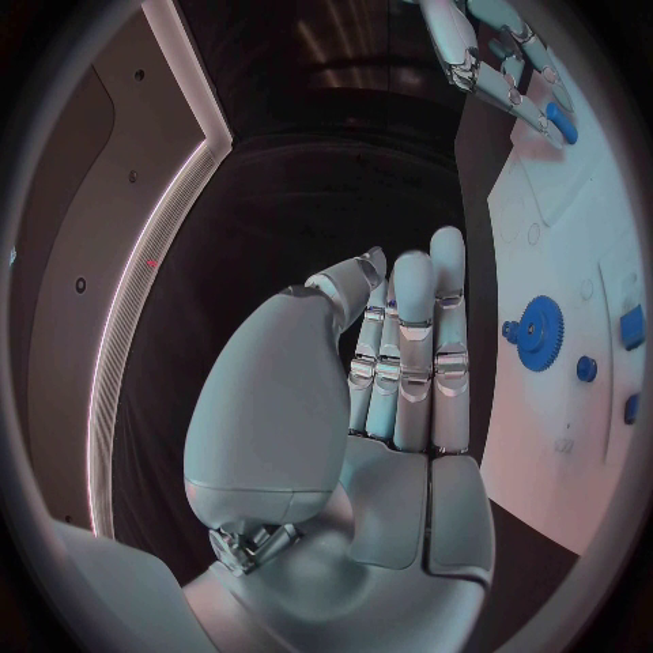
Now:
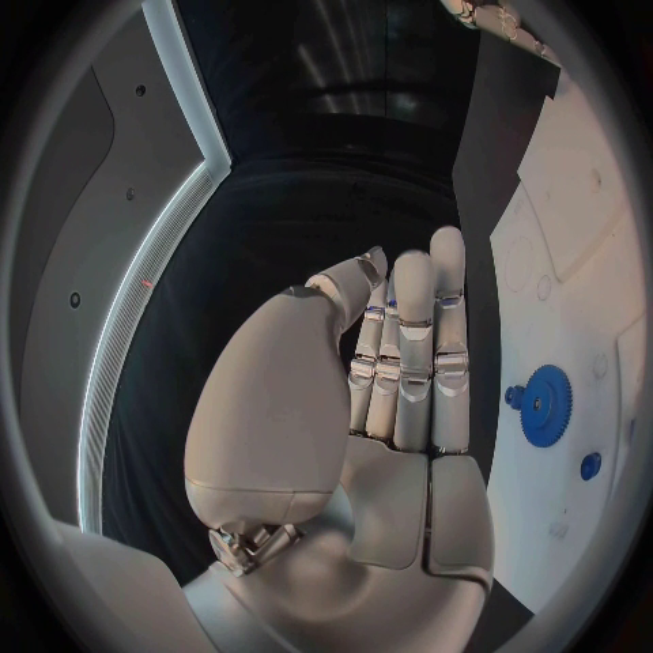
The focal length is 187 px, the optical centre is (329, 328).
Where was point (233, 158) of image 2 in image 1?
[234, 136]
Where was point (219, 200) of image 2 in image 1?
[222, 177]
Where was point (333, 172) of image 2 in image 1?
[336, 145]
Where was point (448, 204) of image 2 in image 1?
[450, 175]
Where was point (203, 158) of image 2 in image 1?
[204, 137]
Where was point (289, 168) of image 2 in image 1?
[291, 142]
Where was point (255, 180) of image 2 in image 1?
[257, 155]
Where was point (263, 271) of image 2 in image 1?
[269, 241]
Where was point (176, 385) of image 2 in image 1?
[184, 357]
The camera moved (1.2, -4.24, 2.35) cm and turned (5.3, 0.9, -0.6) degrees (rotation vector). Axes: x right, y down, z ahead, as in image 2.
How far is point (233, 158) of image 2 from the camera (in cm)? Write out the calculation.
Match in image 1: (234, 136)
Lens distortion: too large to triangulate
Depth: about 124.6 cm
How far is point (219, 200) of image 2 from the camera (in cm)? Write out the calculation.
Match in image 1: (222, 177)
Lens distortion: too large to triangulate
Depth: about 112.1 cm
